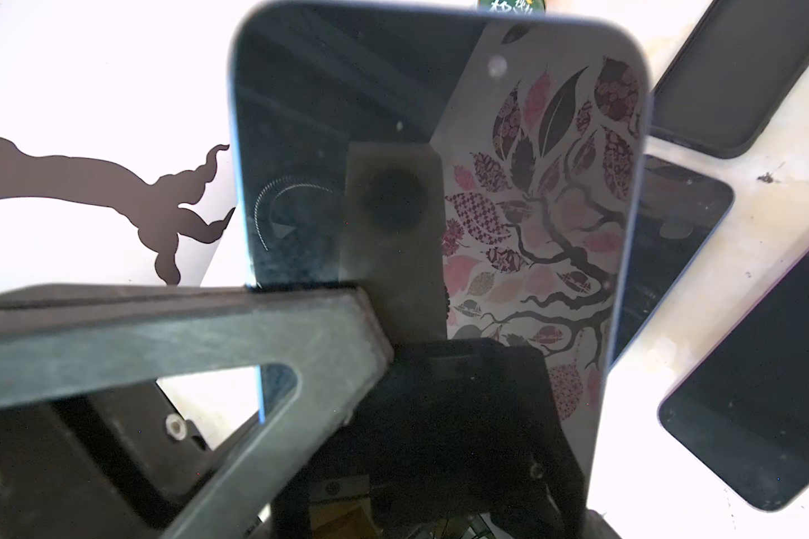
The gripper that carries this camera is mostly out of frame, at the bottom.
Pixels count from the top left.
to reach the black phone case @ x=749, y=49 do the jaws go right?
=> yep
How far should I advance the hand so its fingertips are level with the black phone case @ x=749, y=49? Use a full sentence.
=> The remaining forward travel before the fingers are even with the black phone case @ x=749, y=49 is 23.6 centimetres.
